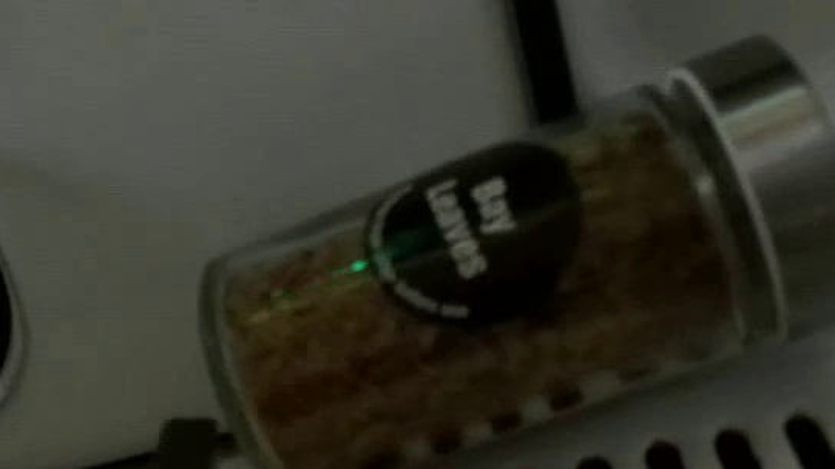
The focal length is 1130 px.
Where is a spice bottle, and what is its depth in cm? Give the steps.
Position in the image: (479, 273)
Endpoints: (480, 152), (584, 404)
Size in pixels = sqrt((584 - 480)^2 + (404 - 152)^2) = 273 px
Real size ≈ 4.1 cm
Depth = focal length * real size / size in pixels = 1130 * 4.1 / 273 = 17.0 cm
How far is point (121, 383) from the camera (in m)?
0.214
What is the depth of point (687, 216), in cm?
15.6
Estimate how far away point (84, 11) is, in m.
0.186
